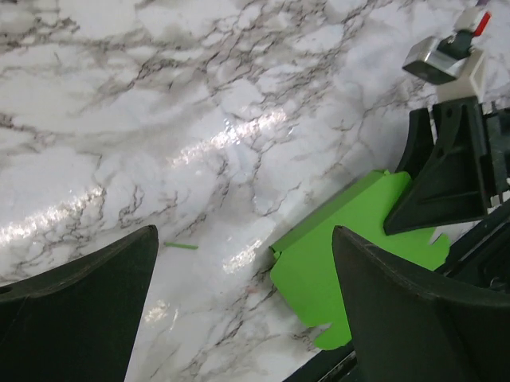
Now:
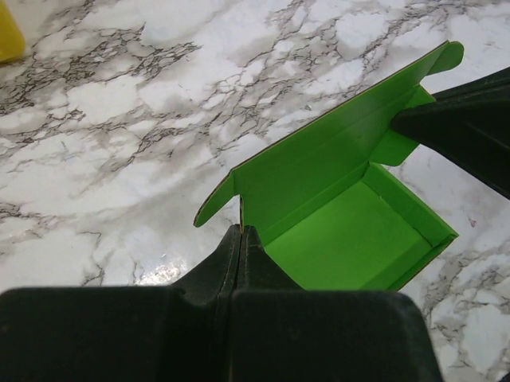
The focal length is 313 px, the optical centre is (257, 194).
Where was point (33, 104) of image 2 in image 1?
[15, 2]
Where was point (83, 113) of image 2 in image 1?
[77, 24]
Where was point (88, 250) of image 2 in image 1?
[89, 170]
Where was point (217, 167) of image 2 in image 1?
[213, 106]
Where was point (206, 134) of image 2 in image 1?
[204, 71]
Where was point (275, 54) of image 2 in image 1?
[271, 2]
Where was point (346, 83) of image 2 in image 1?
[328, 46]
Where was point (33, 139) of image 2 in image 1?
[19, 44]
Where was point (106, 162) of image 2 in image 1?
[104, 84]
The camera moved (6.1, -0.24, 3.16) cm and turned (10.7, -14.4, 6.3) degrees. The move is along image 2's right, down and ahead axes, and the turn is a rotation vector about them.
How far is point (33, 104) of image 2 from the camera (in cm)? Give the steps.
In image 1: (15, 2)
Lens distortion: small
With the camera's turn undone = (15, 2) rotated by (-10.7, 14.4, -6.3) degrees = (122, 112)
Disparity in x = 122 − 33 = 89 px
Pixels from centre = 122 − 257 = -135 px
Depth = (focal length × move right − pixels from centre × move ahead) / disparity = (313 × 6.1 − (-135) × 3.16) / 89 = (1909.3 − (-426.6)) / 89 = 2335.9 / 89 = 26.2 cm
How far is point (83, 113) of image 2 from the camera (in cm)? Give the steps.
In image 1: (77, 24)
Lens distortion: small
With the camera's turn undone = (77, 24) rotated by (-10.7, 14.4, -6.3) degrees = (167, 119)
Disparity in x = 167 − 83 = 84 px
Pixels from centre = 167 − 257 = -90 px
Depth = (focal length × move right − pixels from centre × move ahead) / disparity = (313 × 6.1 − (-90) × 3.16) / 84 = (1909.3 − (-284.4)) / 84 = 2193.7 / 84 = 26.1 cm
